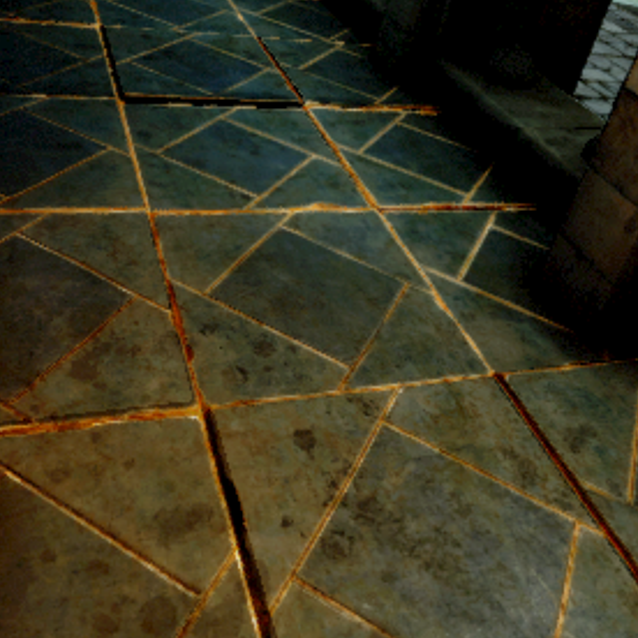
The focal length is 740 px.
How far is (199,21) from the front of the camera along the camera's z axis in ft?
16.5

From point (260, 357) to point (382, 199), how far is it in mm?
1332

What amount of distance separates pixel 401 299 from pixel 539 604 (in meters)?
1.24

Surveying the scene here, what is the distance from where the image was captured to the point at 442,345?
2.88 meters

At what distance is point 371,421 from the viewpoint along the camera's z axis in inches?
98.1

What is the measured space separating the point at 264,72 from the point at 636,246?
2641 millimetres

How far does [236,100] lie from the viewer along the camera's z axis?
411 centimetres

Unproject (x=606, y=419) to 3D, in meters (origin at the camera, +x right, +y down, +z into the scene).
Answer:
(1.00, 0.32, 2.75)

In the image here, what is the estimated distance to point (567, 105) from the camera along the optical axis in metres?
4.34

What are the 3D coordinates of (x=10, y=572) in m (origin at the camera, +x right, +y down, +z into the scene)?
(-0.75, 0.58, 1.90)

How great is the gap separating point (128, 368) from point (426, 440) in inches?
38.6

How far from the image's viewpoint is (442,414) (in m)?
2.58

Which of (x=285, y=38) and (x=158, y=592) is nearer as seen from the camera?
(x=158, y=592)

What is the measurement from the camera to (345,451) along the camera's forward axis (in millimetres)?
2377

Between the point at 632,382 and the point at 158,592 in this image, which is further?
the point at 632,382

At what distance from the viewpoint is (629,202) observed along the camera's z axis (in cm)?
276

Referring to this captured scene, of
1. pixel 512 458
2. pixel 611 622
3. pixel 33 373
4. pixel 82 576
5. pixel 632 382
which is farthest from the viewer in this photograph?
pixel 632 382

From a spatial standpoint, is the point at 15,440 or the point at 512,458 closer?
the point at 15,440

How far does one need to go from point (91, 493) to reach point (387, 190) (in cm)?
217

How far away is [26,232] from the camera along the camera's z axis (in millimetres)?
2832

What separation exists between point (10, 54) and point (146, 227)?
186 centimetres

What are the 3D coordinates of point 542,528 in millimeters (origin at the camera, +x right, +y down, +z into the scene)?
(642, 577, 2332)

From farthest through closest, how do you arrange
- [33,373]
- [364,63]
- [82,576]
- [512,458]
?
[364,63]
[512,458]
[33,373]
[82,576]
